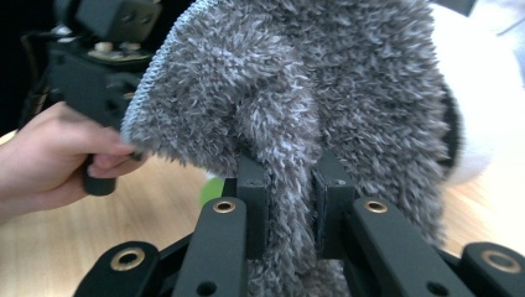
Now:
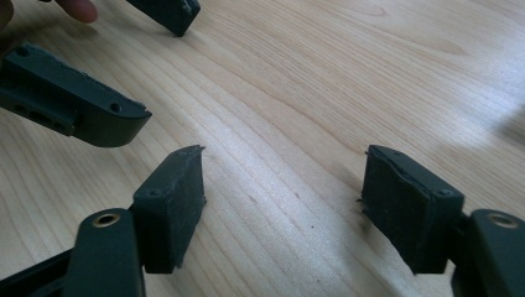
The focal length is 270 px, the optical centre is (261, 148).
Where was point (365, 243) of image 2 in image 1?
out of view
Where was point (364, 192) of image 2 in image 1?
on the gripper
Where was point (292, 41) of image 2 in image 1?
hidden
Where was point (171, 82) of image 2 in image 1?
hidden
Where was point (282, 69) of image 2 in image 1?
hidden
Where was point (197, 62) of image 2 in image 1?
hidden
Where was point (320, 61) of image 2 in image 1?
hidden
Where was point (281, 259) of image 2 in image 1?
out of view
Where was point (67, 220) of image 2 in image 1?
out of view
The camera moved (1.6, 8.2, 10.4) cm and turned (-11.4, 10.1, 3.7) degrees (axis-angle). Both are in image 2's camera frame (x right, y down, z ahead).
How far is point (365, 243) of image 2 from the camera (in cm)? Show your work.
Same point in image 1: out of view, so can't triangulate
Estimated depth ≈ 9.7 cm
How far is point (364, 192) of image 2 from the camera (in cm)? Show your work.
Same point in image 1: it moves with the camera, so can't triangulate
Estimated depth ≈ 10.0 cm
